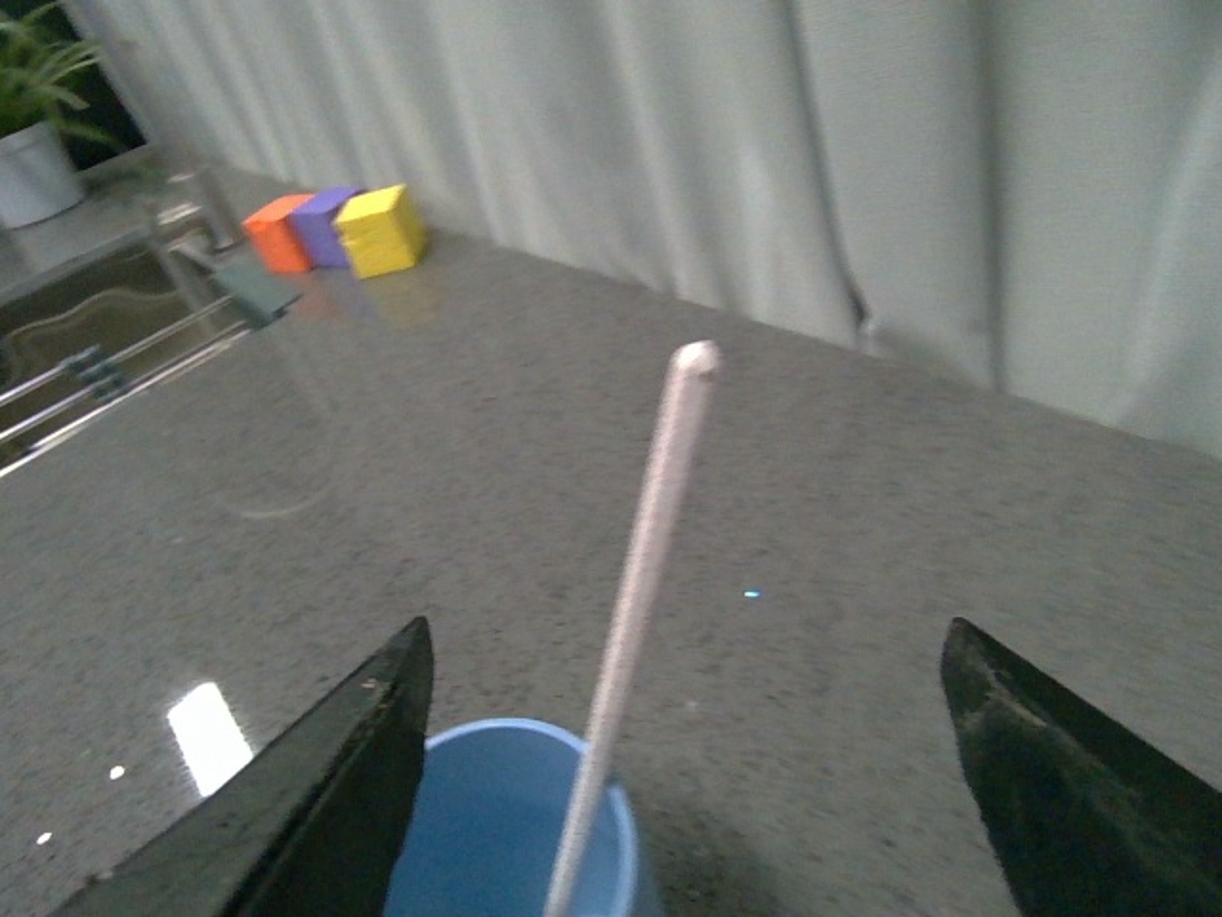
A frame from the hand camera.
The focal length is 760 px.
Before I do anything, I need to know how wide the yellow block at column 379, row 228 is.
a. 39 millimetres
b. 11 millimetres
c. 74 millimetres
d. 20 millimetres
c
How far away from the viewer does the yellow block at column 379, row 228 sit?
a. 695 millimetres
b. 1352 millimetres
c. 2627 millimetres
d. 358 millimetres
a
